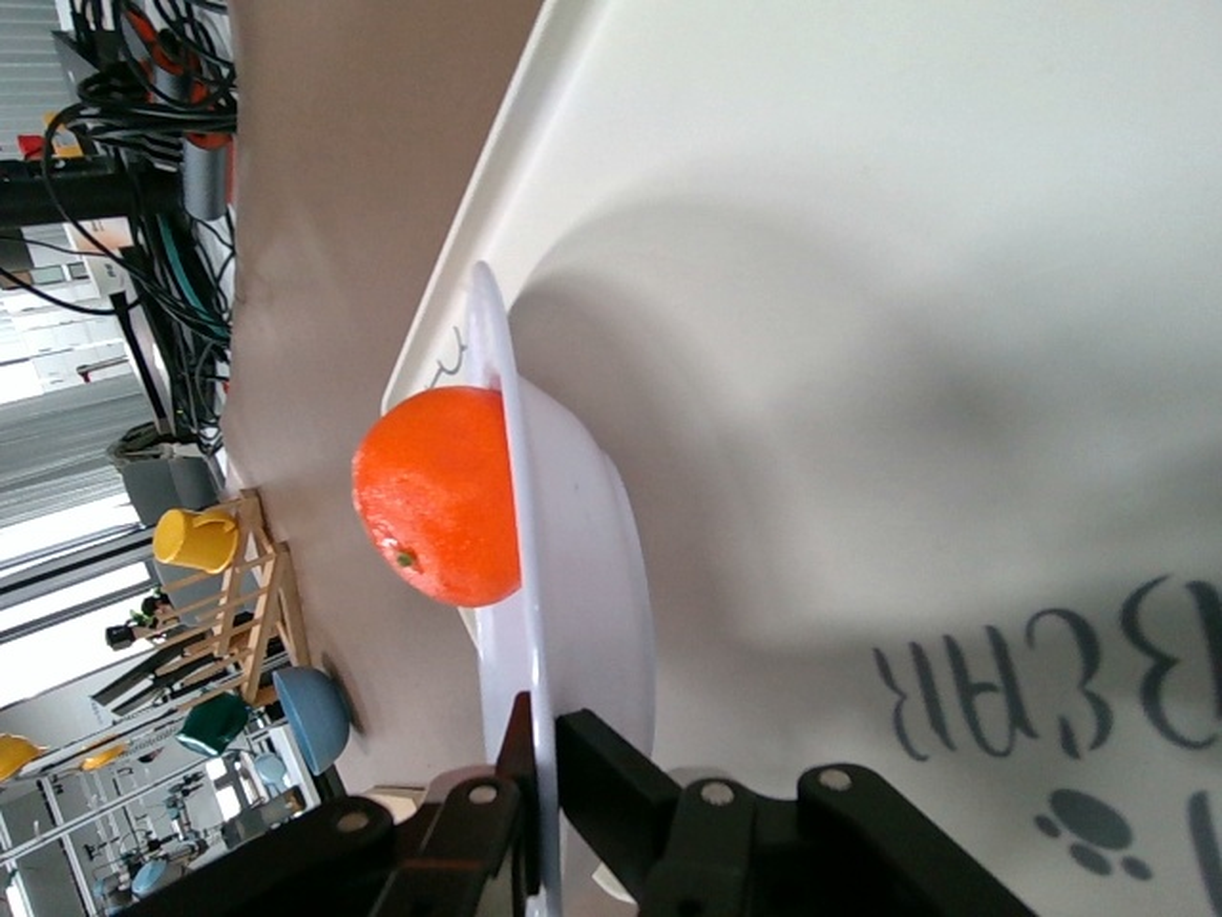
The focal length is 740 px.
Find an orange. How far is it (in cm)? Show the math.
Pixel: (430, 467)
Opposite edges: (421, 394), (445, 602)
Apparent size = √((445 - 421)² + (602 - 394)²) = 209 px
True size ≈ 5.6 cm
Depth = focal length · true size / apparent size = 740 · 5.6 / 209 = 19.8 cm
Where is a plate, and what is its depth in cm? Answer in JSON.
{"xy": [569, 639], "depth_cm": 14.5}
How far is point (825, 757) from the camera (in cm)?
21.0
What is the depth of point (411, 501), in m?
0.18
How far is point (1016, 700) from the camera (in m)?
0.16
